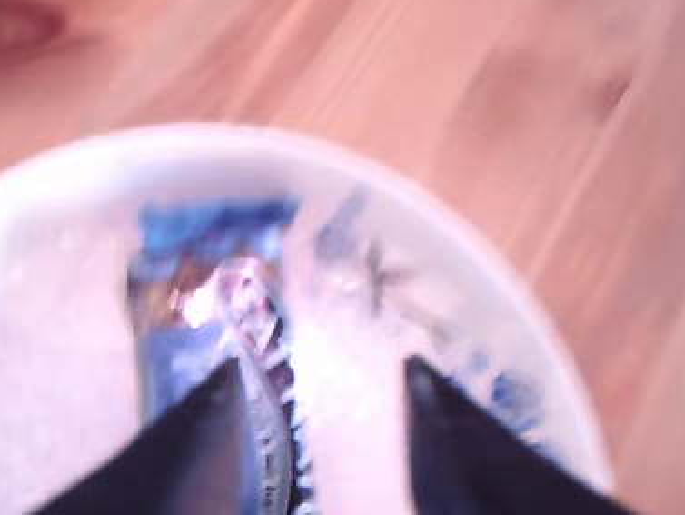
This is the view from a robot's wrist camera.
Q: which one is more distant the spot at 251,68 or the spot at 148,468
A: The spot at 251,68
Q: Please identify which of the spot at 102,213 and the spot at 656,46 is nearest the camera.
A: The spot at 102,213
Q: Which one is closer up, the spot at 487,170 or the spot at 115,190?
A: The spot at 115,190
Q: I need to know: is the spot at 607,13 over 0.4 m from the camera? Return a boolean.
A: False
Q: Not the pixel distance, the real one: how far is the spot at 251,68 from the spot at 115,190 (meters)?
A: About 0.070 m
